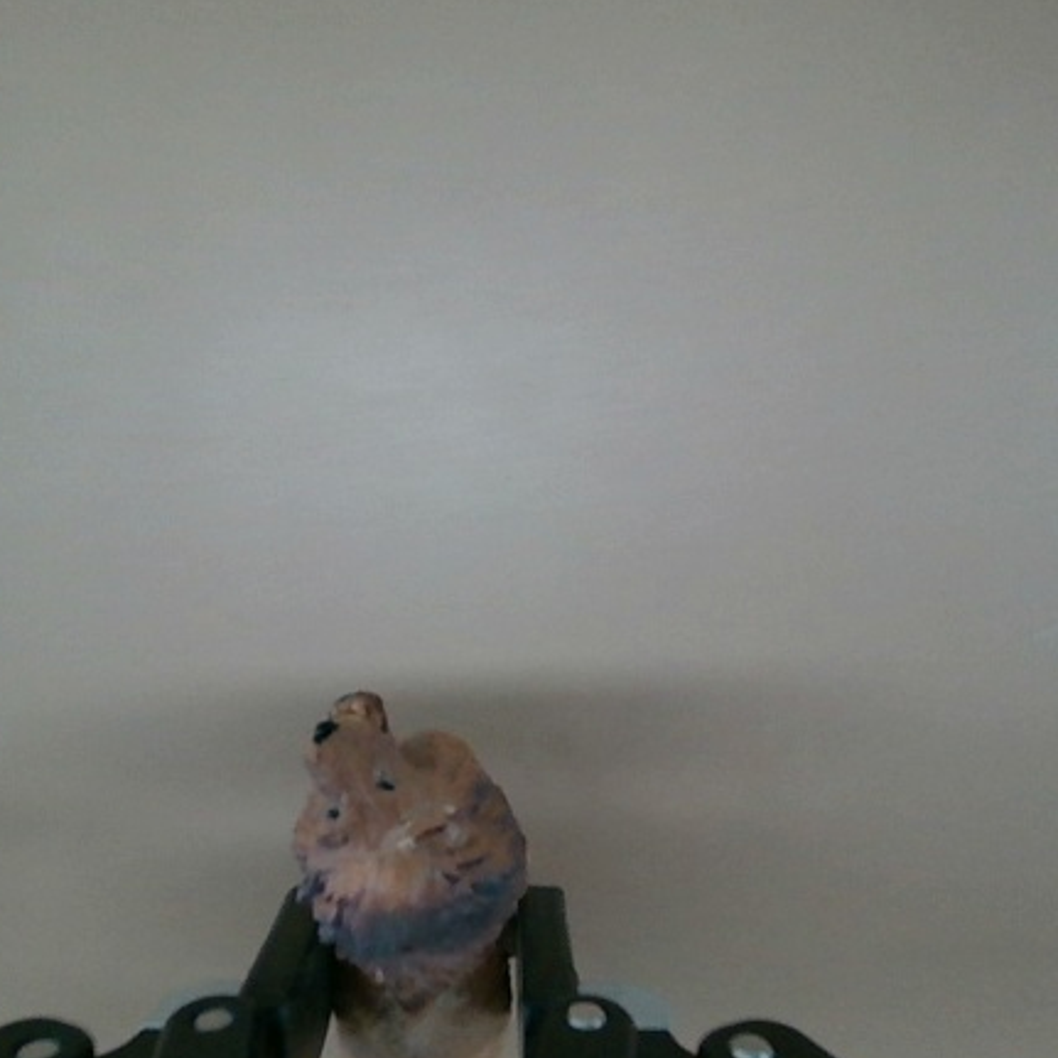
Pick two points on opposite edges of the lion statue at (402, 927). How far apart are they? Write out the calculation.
Real size ≈ 2.6 cm
Opposite edges: (320, 927), (506, 927)
Size in the image = 506 - 320 = 186 px
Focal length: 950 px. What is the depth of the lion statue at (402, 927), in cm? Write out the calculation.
Distance = focal length × real size / size in the image = 950 × 2.6 / 186 = 13.3 cm
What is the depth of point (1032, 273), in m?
0.329
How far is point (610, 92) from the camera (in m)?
0.323
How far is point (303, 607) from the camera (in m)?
0.328
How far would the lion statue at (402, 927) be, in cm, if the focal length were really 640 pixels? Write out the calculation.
Distance = focal length × real size / size in the image = 640 × 2.6 / 186 = 8.9 cm
